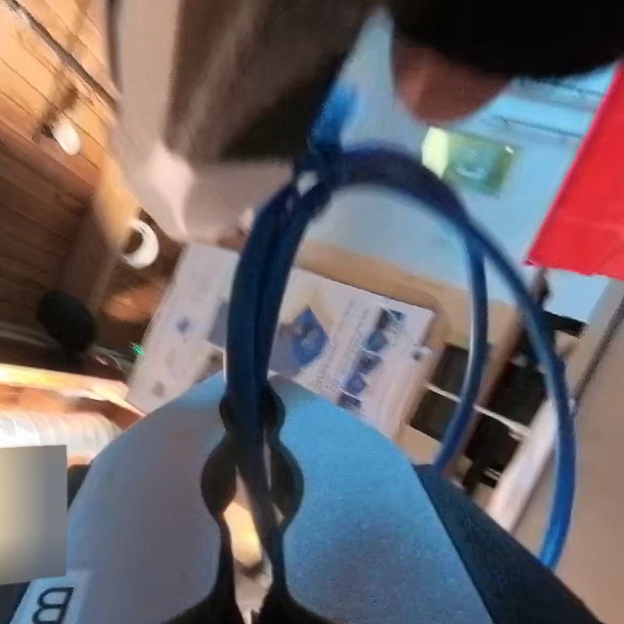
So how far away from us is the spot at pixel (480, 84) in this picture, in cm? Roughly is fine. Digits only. 7
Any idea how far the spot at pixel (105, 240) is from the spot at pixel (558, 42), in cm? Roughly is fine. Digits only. 375
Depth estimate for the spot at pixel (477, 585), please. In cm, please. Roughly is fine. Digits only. 7
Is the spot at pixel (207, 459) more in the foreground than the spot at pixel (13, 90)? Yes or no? Yes.
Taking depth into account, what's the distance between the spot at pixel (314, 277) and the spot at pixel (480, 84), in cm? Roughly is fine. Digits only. 65
